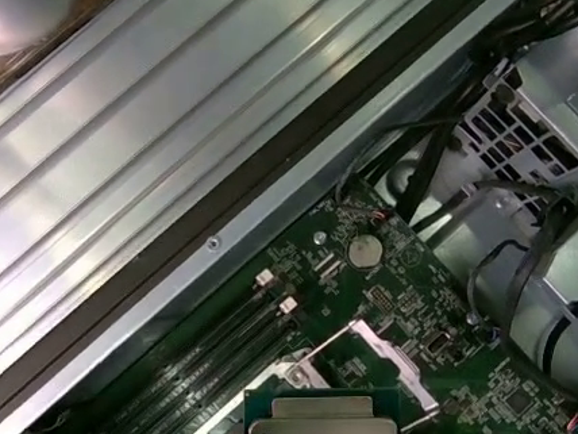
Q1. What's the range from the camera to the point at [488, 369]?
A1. 12.1 inches.

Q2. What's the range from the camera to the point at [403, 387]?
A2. 12.1 inches.

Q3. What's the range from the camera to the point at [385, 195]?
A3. 13.5 inches.

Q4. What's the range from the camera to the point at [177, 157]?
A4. 14.3 inches.

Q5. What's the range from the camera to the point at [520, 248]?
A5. 11.5 inches.

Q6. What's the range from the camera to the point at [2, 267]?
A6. 14.0 inches.

